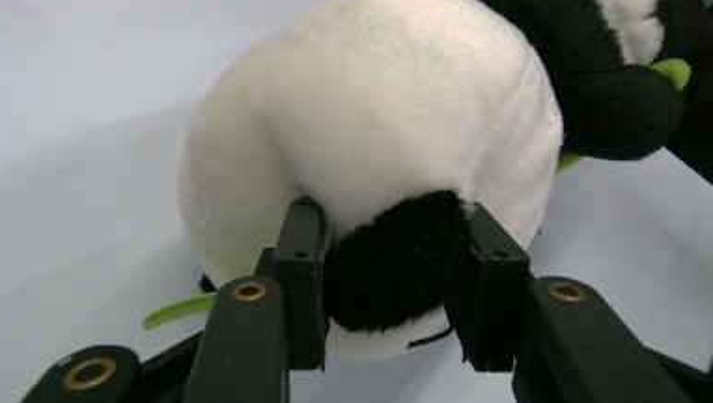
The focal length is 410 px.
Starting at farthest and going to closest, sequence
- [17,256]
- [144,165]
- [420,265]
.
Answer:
[144,165], [17,256], [420,265]

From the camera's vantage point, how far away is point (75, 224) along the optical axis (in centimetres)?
15.8

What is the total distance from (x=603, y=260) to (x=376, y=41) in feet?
0.909

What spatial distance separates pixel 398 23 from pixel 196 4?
0.753 feet

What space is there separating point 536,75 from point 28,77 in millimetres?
217

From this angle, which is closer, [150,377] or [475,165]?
[150,377]

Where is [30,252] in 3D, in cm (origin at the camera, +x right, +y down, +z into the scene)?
(-12.1, 1.9, 14.6)

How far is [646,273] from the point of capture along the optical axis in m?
0.303

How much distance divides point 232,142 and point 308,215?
0.089 ft

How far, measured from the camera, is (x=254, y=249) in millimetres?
117

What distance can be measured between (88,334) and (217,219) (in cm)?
7.3

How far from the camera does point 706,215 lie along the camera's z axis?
1.313 ft

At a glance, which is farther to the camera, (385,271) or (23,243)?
(23,243)

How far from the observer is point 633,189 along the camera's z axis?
368 millimetres

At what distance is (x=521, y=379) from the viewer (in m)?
0.074

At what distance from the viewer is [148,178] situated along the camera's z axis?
18.3cm

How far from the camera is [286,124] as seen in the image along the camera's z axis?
0.090 metres

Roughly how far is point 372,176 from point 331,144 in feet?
0.037

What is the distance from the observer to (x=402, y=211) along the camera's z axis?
88 millimetres

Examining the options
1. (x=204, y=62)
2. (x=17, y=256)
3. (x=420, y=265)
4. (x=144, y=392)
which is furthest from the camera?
(x=204, y=62)

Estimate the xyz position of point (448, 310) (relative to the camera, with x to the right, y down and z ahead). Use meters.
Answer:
(0.021, 0.025, 0.093)

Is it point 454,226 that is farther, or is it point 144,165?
point 144,165

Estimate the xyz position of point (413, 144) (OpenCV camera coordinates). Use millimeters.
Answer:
(12, -12, 85)
